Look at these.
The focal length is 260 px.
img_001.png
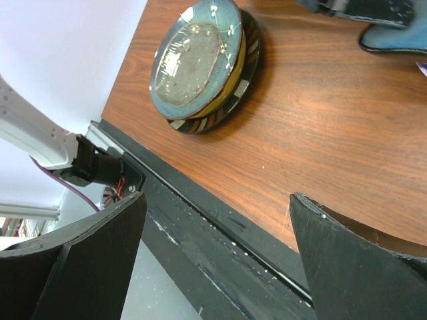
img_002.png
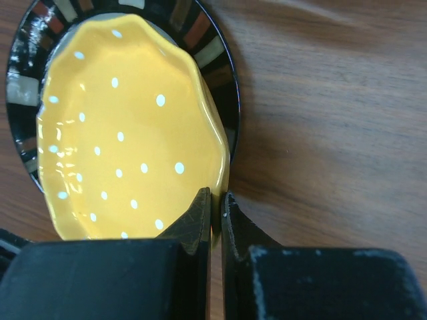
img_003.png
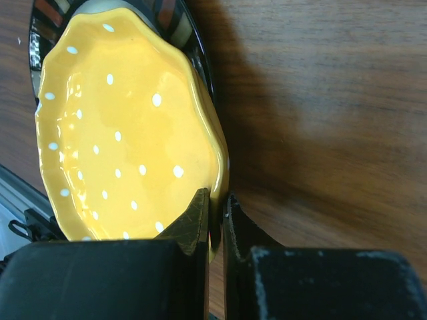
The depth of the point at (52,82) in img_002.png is 0.20 m.
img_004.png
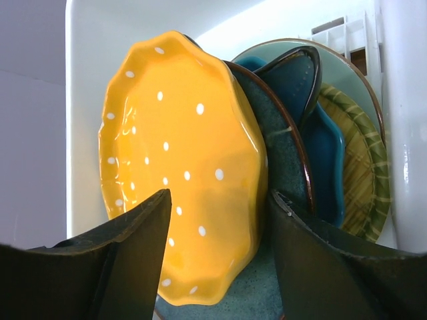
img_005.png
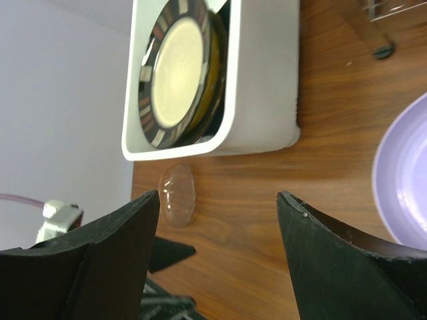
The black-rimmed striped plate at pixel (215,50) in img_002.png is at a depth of 0.18 m.
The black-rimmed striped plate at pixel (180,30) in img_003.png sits 0.15 m from the camera.
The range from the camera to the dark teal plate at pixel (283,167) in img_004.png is 0.14 m.
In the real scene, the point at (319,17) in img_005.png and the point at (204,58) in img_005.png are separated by 0.20 m, point to point.
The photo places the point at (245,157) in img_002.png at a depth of 0.21 m.
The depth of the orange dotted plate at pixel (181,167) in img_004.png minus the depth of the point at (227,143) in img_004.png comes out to 0.03 m.
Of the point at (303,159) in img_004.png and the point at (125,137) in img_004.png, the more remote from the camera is the point at (125,137) in img_004.png.
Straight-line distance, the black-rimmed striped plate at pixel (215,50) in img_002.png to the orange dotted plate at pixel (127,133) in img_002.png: 0.09 m.
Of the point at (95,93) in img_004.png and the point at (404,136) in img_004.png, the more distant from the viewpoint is the point at (95,93) in img_004.png.
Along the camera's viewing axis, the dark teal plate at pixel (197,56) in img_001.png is 0.44 m out.
